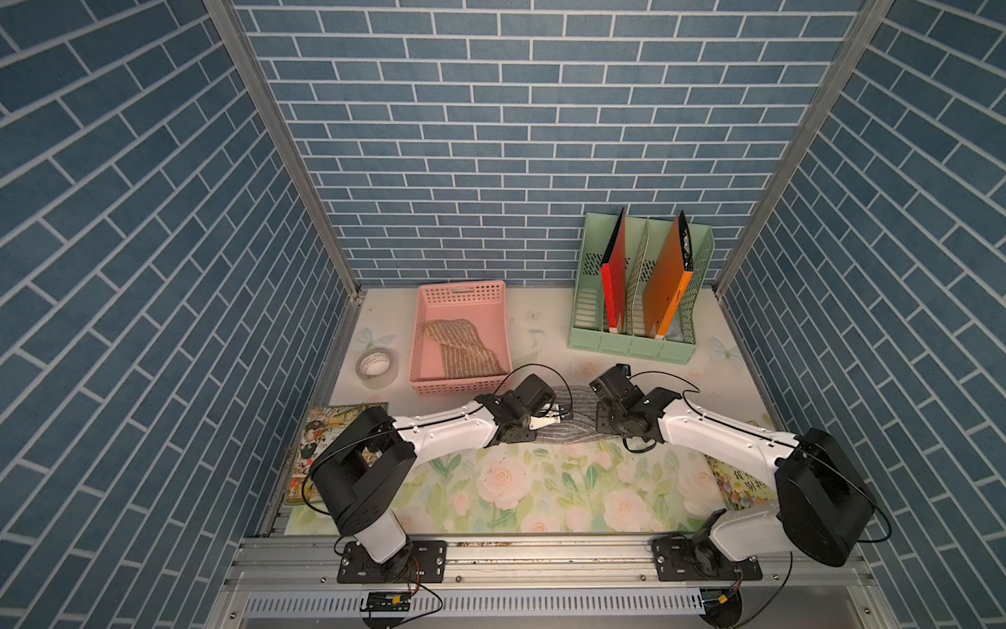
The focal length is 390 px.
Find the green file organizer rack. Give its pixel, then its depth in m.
(588, 331), 1.028 m
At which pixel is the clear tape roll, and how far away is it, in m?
(376, 366), 1.037 m
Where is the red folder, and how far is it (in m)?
(615, 270), 0.889 m
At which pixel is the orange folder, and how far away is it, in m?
(669, 280), 0.848 m
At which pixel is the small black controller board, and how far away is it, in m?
(374, 600), 0.726 m
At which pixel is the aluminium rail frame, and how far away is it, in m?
(496, 582), 0.745 m
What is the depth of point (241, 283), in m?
0.773
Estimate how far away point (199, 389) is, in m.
0.670
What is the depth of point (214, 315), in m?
0.701
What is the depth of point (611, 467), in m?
0.873
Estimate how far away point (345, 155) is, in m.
0.931
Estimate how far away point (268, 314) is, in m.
0.852
